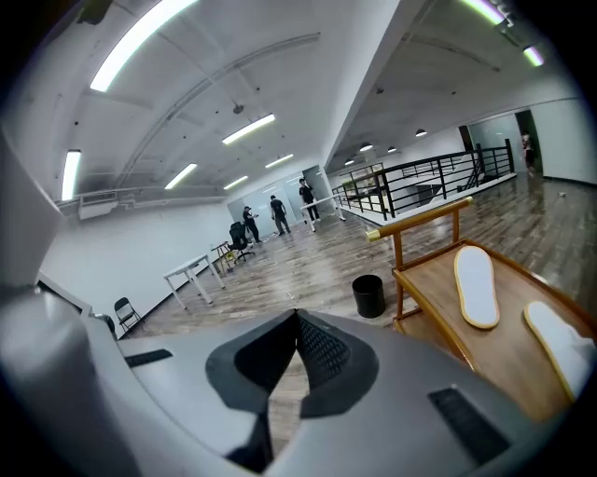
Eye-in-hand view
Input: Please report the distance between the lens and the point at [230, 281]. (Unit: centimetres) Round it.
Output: 271 centimetres
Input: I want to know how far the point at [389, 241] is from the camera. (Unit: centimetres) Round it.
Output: 183 centimetres
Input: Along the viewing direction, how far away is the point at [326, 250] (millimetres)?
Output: 2471 millimetres
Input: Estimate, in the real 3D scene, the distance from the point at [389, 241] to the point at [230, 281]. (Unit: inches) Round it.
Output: 116 inches
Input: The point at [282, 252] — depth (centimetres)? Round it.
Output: 329 centimetres
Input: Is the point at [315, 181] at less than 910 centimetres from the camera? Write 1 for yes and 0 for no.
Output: 1
